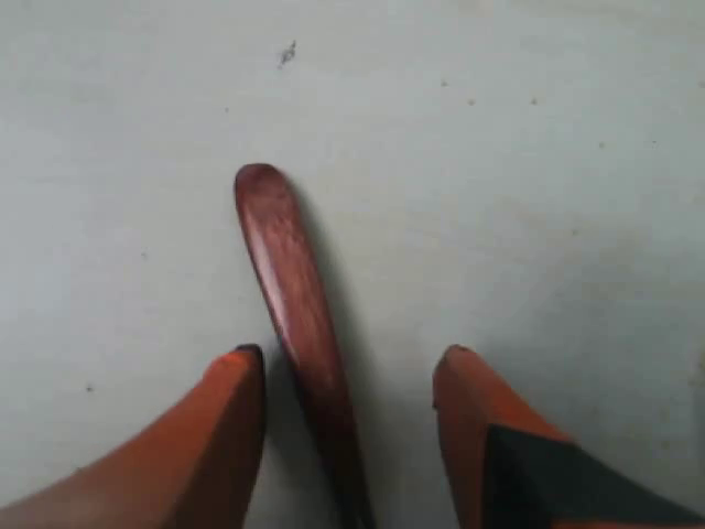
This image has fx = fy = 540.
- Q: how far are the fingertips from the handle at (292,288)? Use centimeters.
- About 2.6 centimeters
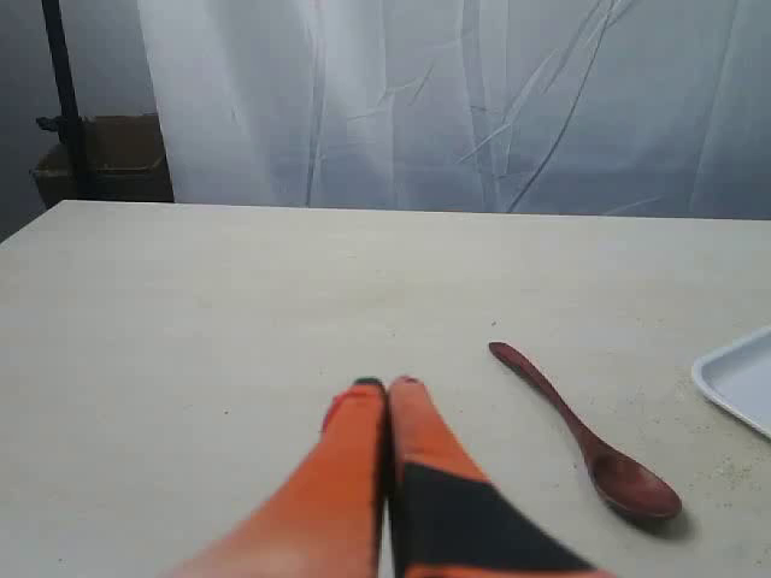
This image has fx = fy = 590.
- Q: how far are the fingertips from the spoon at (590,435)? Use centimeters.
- About 28.7 centimeters
